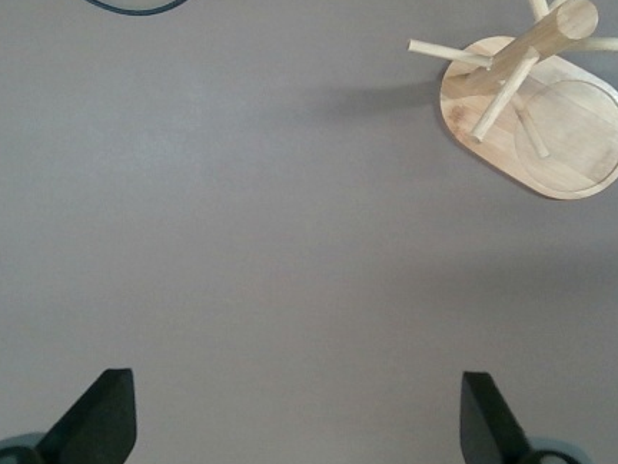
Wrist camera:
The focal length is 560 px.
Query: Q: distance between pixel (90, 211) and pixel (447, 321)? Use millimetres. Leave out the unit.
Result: 425
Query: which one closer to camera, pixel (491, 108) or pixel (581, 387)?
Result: pixel (491, 108)
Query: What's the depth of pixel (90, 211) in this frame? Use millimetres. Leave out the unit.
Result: 646
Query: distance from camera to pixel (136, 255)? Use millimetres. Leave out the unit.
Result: 647
